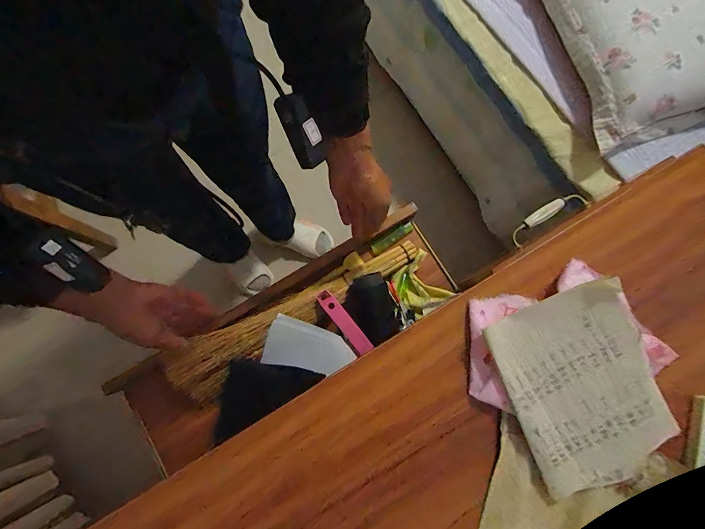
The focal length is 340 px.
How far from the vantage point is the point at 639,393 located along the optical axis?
35.1 cm

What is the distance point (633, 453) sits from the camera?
0.351 metres

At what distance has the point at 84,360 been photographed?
124.0 cm

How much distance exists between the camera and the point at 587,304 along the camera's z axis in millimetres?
357

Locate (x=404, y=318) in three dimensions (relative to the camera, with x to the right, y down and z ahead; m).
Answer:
(0.077, 0.081, 0.513)

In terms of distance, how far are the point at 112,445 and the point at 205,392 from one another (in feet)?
2.968

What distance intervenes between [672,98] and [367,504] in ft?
2.512

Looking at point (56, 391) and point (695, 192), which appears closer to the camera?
point (695, 192)

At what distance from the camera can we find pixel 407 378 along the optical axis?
16.89 inches

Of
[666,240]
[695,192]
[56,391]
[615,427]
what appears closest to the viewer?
[615,427]

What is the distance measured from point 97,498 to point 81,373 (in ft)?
1.456

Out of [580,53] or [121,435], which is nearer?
[580,53]

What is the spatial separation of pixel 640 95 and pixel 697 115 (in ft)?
0.569

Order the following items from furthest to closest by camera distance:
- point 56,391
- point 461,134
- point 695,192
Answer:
point 56,391
point 461,134
point 695,192

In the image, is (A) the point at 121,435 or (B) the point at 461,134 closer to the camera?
(B) the point at 461,134

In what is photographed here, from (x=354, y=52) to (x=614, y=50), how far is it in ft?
1.838

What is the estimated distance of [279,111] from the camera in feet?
1.104

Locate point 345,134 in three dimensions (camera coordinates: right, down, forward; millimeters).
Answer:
(-8, -144, 380)

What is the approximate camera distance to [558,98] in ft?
2.217

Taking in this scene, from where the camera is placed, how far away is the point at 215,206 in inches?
34.66

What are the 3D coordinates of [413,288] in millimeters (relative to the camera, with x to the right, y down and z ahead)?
(98, 39, 557)

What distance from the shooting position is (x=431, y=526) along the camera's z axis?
369 mm

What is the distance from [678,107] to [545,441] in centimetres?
60.9
